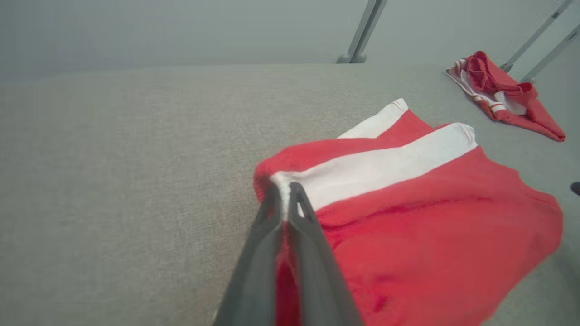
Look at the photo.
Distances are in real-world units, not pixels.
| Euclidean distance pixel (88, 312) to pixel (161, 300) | 3.7 cm |
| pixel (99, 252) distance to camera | 13.0 cm |
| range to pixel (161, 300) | 12.4 cm |
